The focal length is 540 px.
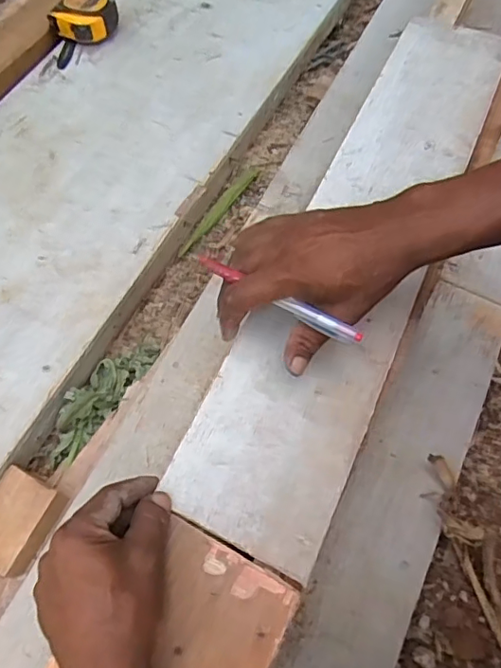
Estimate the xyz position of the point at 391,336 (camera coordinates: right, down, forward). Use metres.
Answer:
(0.113, 0.002, 0.447)

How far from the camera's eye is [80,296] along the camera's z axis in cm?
56.0

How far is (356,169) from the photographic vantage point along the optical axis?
0.53 m

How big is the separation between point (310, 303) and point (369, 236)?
2.34 inches

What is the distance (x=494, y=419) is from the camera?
0.58m

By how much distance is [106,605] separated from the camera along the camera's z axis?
29.7cm

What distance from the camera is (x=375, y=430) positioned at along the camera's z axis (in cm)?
52.7

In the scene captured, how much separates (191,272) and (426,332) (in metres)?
0.26

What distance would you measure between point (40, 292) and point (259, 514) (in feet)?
1.09

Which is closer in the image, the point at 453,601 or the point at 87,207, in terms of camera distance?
the point at 453,601

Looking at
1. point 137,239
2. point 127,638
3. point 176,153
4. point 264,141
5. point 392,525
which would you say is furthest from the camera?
point 264,141

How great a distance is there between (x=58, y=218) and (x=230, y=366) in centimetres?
30.7

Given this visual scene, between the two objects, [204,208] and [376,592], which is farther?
[204,208]

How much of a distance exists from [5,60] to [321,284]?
58.8cm

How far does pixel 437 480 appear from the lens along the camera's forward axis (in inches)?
20.08

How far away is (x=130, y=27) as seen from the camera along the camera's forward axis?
0.75 m

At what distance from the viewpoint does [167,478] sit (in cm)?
39.3

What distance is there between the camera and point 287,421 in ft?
1.36

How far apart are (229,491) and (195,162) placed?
41.6cm

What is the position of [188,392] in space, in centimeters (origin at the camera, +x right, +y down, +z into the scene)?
(-6.2, 5.8, 53.5)

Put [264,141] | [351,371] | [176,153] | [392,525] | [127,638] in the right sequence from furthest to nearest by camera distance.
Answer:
[264,141], [176,153], [392,525], [351,371], [127,638]

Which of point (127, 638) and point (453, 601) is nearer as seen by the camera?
point (127, 638)

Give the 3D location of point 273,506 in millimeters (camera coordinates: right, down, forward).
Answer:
(15, 122, 387)
